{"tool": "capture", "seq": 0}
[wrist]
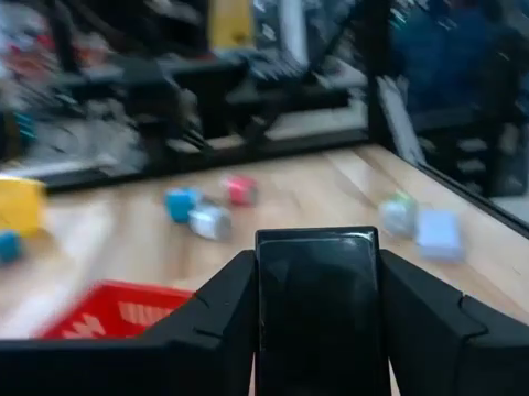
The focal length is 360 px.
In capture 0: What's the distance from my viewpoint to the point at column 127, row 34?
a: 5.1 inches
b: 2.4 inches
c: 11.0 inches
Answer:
c: 11.0 inches
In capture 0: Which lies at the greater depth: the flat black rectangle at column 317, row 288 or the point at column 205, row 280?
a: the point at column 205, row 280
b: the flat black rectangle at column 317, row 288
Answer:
a: the point at column 205, row 280
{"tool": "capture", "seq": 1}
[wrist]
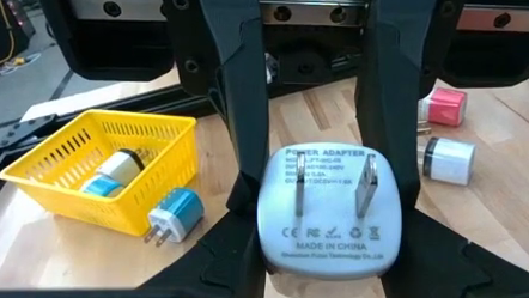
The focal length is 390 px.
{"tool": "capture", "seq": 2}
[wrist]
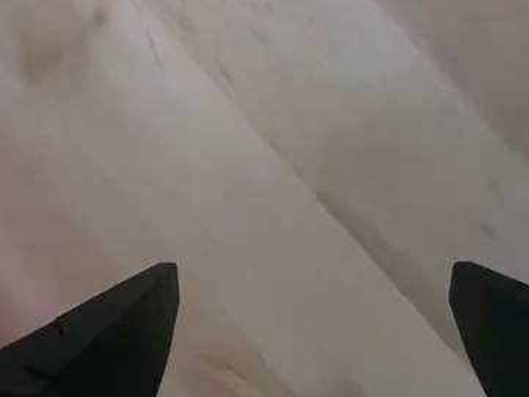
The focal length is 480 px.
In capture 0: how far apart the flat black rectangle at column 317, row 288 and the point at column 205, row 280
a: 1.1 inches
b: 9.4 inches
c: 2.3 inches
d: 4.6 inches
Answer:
b: 9.4 inches
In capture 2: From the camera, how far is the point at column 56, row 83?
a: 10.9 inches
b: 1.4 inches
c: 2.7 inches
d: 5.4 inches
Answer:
d: 5.4 inches
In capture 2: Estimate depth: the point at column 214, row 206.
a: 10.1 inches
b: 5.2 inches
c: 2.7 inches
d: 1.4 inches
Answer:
b: 5.2 inches
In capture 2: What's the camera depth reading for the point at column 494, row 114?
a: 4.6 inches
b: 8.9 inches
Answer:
a: 4.6 inches
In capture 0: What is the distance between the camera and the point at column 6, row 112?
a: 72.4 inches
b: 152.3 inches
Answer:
b: 152.3 inches
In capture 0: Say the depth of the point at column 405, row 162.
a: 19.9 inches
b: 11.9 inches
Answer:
a: 19.9 inches
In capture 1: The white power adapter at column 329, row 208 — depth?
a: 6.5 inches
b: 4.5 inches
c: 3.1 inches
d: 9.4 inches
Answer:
c: 3.1 inches
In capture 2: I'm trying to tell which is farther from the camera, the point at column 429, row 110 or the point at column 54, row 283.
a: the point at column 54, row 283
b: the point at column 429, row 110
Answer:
a: the point at column 54, row 283
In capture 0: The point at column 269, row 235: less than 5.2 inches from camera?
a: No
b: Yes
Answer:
b: Yes
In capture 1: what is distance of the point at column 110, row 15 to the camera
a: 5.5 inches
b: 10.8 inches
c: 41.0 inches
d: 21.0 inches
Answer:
a: 5.5 inches
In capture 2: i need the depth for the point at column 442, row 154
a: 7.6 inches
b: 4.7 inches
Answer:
b: 4.7 inches
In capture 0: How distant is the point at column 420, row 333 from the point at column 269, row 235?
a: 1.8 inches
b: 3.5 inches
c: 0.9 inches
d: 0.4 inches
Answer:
a: 1.8 inches
